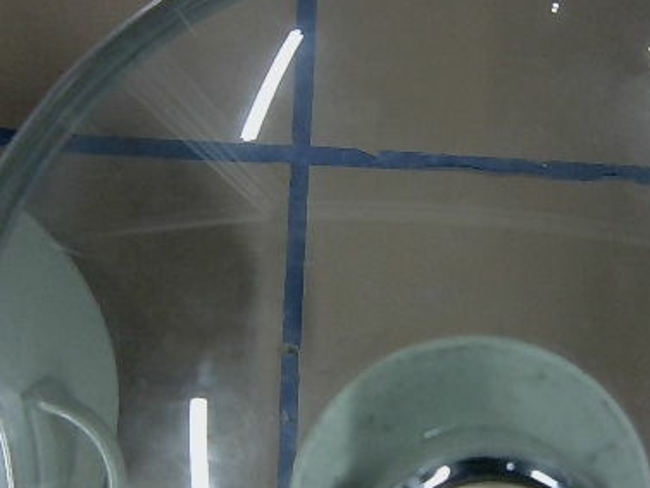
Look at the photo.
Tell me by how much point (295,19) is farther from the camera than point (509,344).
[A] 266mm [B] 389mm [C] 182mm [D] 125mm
A
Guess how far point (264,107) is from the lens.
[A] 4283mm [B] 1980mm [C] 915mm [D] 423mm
D
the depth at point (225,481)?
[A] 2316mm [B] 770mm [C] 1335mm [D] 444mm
D
